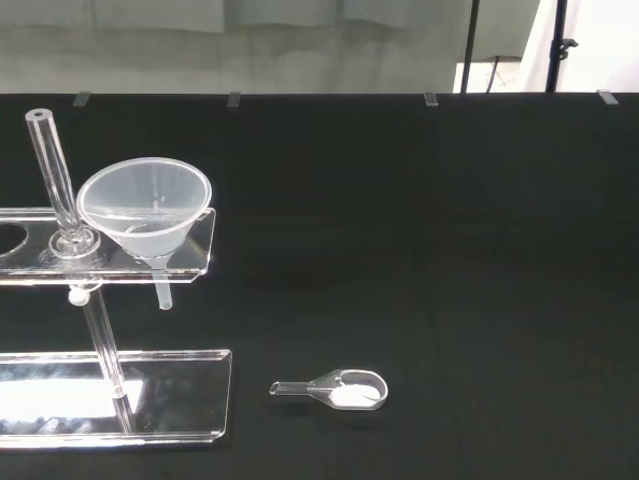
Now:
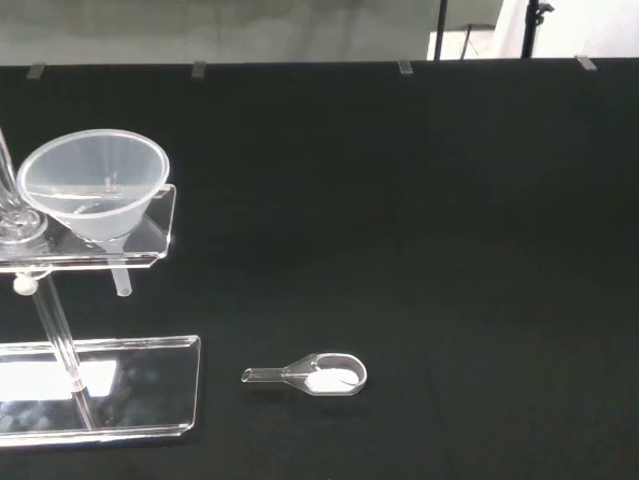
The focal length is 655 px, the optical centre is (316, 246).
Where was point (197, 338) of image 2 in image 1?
[229, 352]
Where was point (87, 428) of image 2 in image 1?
[126, 433]
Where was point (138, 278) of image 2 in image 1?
[178, 293]
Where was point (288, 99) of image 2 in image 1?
[318, 129]
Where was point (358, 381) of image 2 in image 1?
[380, 397]
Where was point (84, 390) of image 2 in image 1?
[124, 397]
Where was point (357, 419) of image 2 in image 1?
[378, 432]
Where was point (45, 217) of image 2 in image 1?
[99, 236]
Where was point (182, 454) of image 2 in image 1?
[213, 459]
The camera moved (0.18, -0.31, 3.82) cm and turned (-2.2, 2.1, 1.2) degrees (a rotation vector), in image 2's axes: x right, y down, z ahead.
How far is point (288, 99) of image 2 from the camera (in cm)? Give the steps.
Match in image 1: (318, 129)
Lens distortion: small
Without the rotation = (318, 129) rotated by (2.2, -2.1, -1.2) degrees = (291, 103)
Disparity in y = 103 - 99 = 4 px, too small to triangulate
Estimated depth ≈ 91.6 cm
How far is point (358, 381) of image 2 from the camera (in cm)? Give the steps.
Match in image 1: (380, 397)
Lens distortion: small
Without the rotation = (380, 397) rotated by (2.2, -2.1, -1.2) degrees = (358, 369)
Disparity in y = 369 - 381 = -12 px
Pixels from centre = 369 - 246 = 123 px
Depth = (focal length * move down - pixels from centre * move ahead) / disparity = (655 * (-0.31) - 123 * 3.82) / (-12) = (-203.05 - 469.86) / (-12) = -672.91 / (-12) = 56.1 cm
